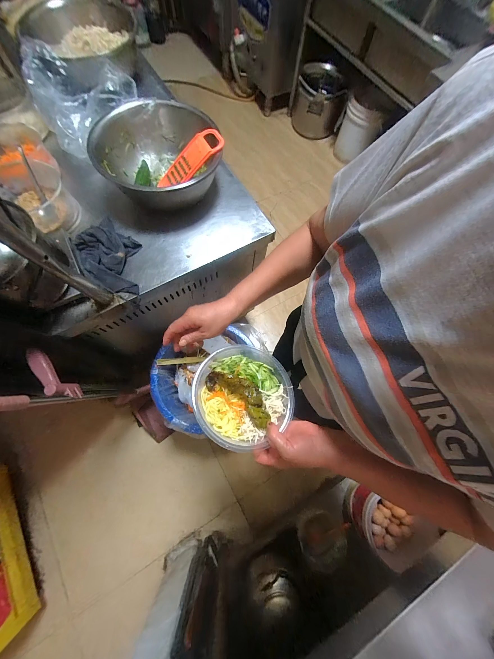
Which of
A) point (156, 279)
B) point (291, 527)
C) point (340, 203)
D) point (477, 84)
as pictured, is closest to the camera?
point (477, 84)

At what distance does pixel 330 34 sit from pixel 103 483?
3.19m

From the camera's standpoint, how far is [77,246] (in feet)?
1.94

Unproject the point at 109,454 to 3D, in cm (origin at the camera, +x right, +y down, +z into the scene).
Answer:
(-73.0, 66.4, 117.8)

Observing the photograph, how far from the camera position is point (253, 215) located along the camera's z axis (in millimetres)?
690

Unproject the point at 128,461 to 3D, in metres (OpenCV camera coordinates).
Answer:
(-0.643, 0.716, 1.203)

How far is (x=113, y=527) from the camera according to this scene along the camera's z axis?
1.05m

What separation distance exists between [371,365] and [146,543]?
1.42 metres

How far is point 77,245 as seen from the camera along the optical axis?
592mm

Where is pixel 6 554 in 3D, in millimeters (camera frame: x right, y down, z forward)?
(-946, 883, 871)

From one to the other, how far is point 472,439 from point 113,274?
0.71m

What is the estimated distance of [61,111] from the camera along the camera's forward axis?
0.69 m

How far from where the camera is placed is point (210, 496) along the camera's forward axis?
3.946 ft

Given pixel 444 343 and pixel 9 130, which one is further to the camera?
pixel 9 130

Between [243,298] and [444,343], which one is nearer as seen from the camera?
[444,343]

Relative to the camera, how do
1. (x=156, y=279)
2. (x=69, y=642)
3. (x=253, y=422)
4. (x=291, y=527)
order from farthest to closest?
(x=69, y=642) → (x=291, y=527) → (x=156, y=279) → (x=253, y=422)

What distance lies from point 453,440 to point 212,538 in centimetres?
130.9

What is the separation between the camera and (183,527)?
112.1cm

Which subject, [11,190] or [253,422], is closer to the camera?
[253,422]

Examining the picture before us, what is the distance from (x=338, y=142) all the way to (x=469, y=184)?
235.0 cm

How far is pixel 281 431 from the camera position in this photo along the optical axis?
0.34 m

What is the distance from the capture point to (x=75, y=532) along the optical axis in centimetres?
99.1

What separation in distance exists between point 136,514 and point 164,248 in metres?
1.30
